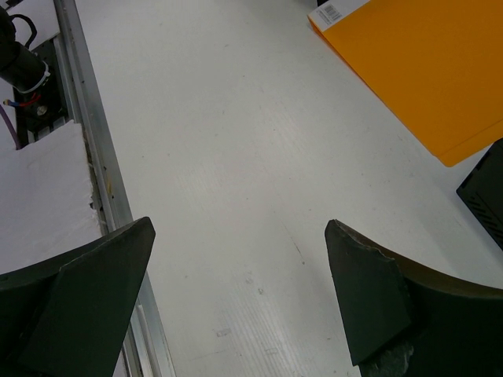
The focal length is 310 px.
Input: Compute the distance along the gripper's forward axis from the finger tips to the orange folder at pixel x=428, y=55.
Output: 23.7 cm
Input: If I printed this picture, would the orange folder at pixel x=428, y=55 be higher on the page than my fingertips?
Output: yes
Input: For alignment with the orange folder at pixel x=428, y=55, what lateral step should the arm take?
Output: 19.2 cm right
